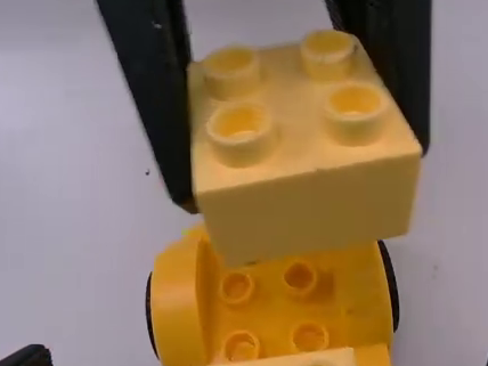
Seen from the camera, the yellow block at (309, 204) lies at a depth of 0.065 m.
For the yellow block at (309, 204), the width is 0.032 m.
